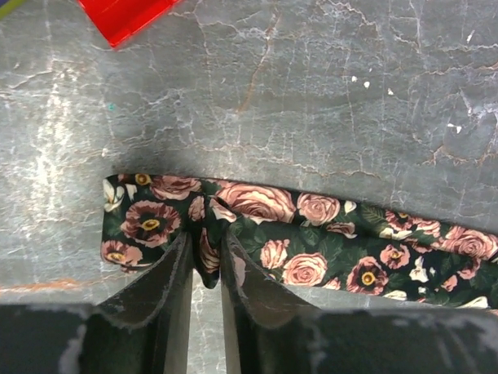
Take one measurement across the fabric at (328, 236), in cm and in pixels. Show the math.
Actual size ~ 4.5 cm
Opposite edges: (322, 287), (334, 197)
Apparent size = sqrt((334 - 322)**2 + (287 - 197)**2) = 91 px
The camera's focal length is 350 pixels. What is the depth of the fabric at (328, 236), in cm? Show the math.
Distance from the camera = focal length * actual size / apparent size = 350 * 4.5 / 91 = 17.3 cm
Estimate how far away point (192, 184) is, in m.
0.154
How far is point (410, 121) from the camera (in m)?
0.172
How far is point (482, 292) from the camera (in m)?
0.202
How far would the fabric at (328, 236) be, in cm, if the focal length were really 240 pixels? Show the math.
Distance from the camera = focal length * actual size / apparent size = 240 * 4.5 / 91 = 11.9 cm
